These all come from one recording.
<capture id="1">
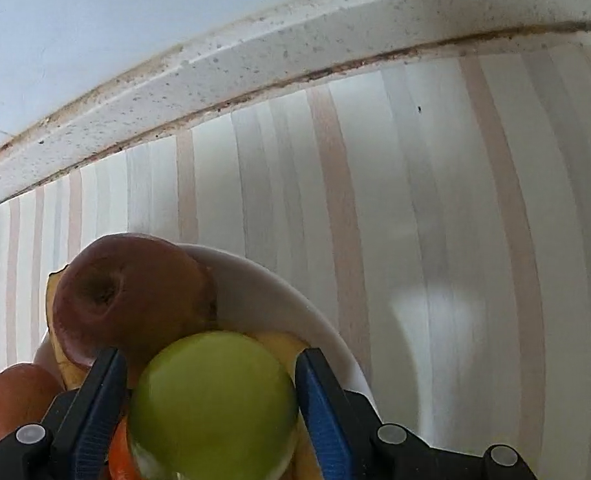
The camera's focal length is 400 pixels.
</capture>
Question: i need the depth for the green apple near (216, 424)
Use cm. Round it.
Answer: 9

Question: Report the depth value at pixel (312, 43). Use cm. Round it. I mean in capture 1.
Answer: 18

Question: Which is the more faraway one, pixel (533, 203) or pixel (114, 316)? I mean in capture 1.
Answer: pixel (533, 203)

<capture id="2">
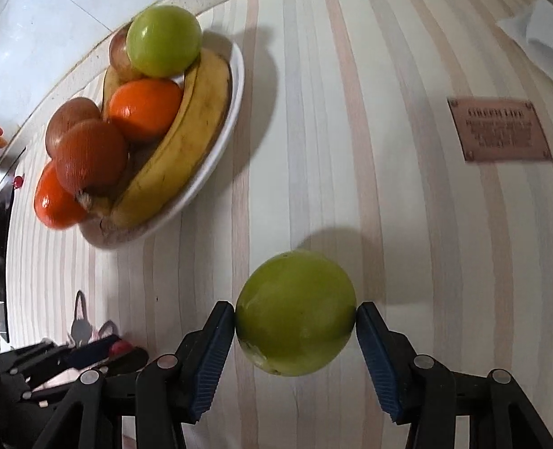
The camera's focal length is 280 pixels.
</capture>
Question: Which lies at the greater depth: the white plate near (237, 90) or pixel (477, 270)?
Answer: white plate near (237, 90)

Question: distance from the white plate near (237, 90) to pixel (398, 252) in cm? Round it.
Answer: 14

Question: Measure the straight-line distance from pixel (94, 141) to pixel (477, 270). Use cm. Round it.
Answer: 24

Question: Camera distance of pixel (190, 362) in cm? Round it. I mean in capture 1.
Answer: 10

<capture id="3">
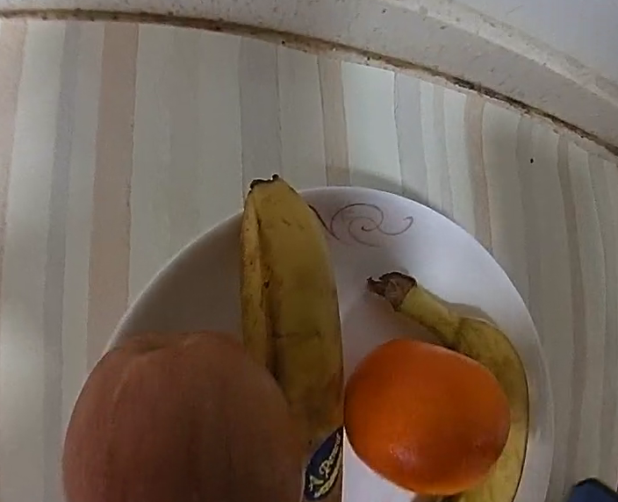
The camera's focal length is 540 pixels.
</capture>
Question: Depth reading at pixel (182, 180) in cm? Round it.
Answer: 20

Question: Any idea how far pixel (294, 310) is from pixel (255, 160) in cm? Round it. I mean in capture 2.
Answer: 12

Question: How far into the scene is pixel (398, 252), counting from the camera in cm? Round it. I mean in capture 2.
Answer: 14

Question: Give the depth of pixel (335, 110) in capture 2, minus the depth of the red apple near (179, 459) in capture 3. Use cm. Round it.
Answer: 6

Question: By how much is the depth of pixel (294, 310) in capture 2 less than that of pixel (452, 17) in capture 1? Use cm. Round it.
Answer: 7

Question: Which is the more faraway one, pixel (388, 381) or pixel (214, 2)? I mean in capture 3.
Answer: pixel (214, 2)

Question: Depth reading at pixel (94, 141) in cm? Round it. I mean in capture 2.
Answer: 14

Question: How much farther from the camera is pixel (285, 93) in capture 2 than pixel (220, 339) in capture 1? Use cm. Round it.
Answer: 8

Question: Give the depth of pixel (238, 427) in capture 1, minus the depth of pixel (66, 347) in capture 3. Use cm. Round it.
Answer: -8

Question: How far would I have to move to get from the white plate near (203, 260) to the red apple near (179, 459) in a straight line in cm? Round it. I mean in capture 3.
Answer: 8

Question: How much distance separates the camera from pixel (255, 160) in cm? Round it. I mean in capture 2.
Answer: 18

